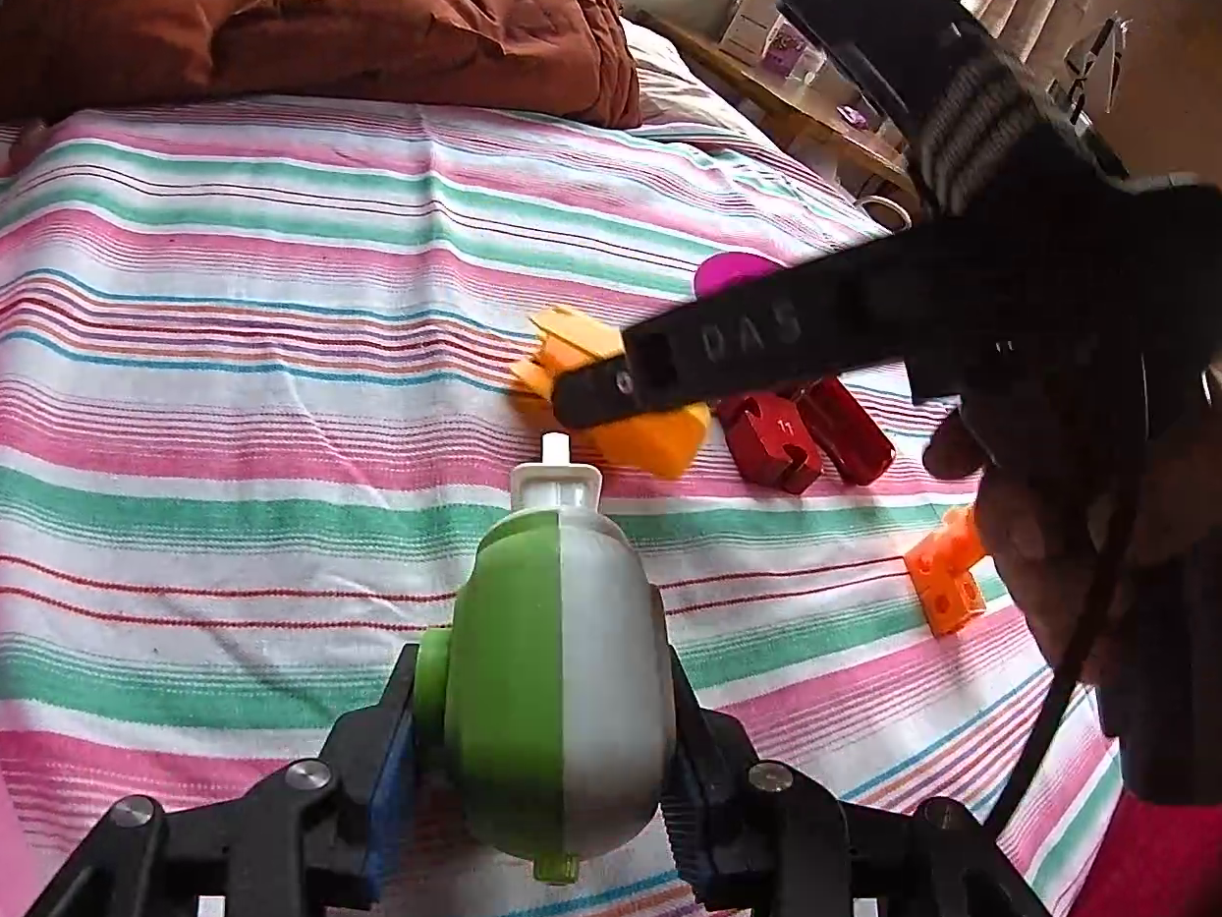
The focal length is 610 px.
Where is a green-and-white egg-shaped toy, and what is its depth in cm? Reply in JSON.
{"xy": [556, 680], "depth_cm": 9.0}
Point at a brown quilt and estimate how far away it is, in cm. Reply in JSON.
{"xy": [364, 12], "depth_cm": 24.8}
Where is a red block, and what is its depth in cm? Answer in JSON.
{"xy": [801, 432], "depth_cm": 22.0}
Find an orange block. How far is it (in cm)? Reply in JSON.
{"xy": [947, 576], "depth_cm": 20.2}
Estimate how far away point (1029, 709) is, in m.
0.201
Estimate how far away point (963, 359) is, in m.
0.072
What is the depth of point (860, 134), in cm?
87.6
